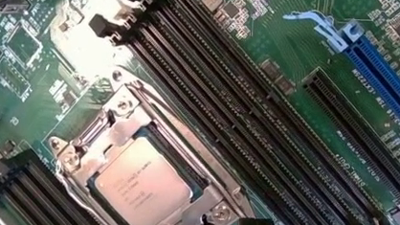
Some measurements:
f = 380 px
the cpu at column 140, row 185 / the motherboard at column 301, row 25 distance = 10.5 cm
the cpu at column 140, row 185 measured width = 3.9 cm
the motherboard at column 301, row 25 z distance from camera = 15.0 cm
